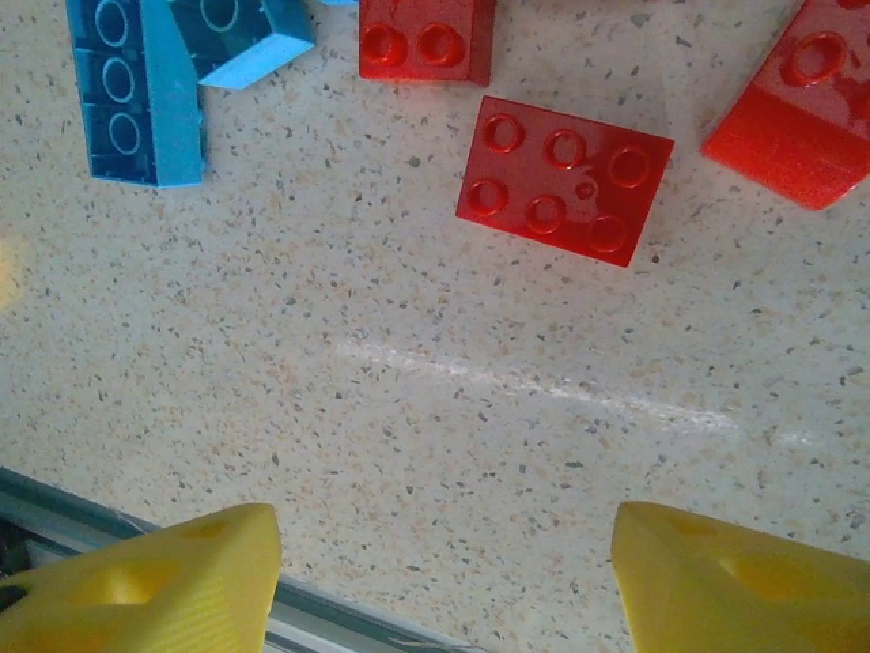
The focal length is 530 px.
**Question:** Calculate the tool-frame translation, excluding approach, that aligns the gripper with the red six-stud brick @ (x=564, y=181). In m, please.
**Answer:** 0.03 right; 0.05 up

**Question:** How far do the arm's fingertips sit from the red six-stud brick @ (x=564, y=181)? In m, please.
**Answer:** 0.09

